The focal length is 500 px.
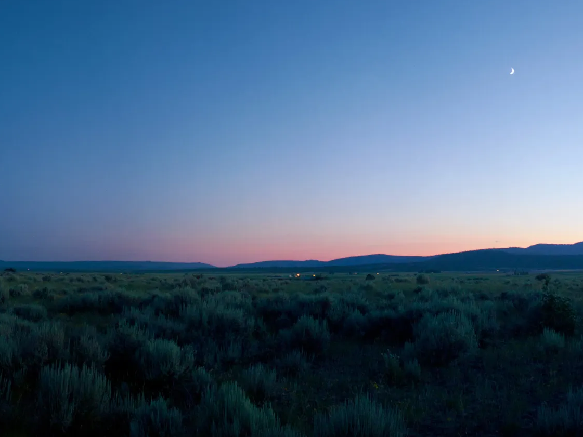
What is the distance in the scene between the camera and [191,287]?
2508 centimetres

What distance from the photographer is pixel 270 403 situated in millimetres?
6966

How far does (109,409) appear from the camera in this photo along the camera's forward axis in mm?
6154

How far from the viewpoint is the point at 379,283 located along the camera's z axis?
125 ft

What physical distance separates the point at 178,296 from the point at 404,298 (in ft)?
29.6

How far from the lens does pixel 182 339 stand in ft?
35.2

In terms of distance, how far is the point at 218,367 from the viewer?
9.15 meters

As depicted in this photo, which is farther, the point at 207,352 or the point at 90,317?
the point at 90,317

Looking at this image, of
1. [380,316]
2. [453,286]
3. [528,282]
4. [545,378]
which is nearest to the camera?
[545,378]

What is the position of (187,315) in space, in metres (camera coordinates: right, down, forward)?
(-2.50, 2.33, 12.26)

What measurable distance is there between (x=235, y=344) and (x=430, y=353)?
152 inches

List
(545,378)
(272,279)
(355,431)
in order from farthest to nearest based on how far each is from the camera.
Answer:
(272,279)
(545,378)
(355,431)

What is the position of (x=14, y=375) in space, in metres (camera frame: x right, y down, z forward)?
(-3.79, 2.16, 7.04)

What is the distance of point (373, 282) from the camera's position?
39720 mm

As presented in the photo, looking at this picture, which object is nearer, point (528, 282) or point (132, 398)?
point (132, 398)

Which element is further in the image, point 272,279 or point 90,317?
point 272,279

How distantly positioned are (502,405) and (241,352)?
4.89 meters

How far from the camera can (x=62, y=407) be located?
5.83 meters

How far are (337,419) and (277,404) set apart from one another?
1971 millimetres

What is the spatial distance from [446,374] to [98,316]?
10777mm

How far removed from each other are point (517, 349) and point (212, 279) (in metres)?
32.7

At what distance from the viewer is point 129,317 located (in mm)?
12450

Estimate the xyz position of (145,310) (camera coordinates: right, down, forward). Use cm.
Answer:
(-404, 256, 1412)
